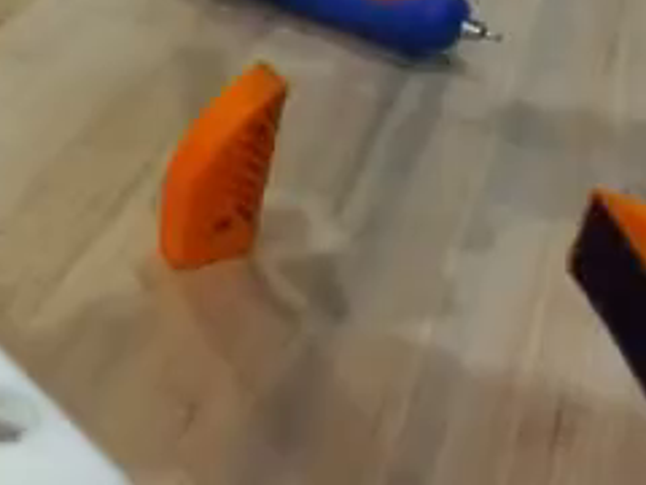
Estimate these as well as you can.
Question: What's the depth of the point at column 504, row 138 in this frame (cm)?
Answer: Approximately 56 cm.

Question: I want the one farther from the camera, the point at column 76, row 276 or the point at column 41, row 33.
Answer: The point at column 41, row 33, by depth.

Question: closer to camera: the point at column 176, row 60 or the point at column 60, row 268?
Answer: That would be the point at column 60, row 268.

